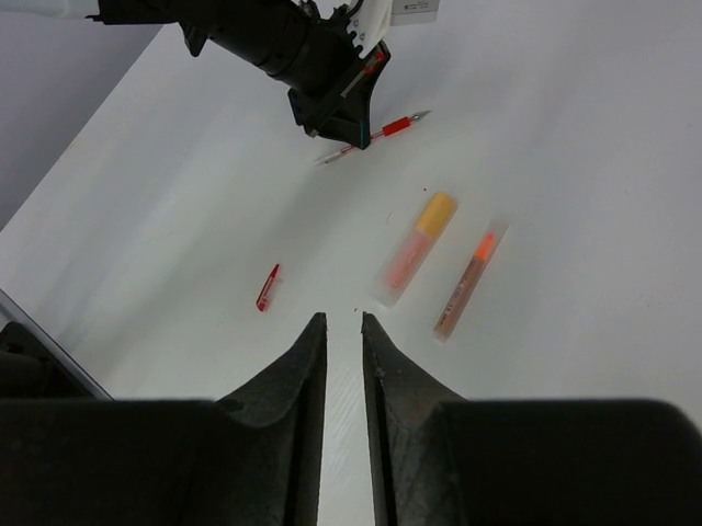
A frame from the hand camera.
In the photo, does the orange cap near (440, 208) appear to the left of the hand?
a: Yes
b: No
b: No
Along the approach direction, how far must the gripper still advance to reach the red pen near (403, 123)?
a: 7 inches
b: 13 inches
b: 13 inches
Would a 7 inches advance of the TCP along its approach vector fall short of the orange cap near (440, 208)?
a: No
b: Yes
b: Yes
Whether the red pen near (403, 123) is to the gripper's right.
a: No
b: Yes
b: Yes
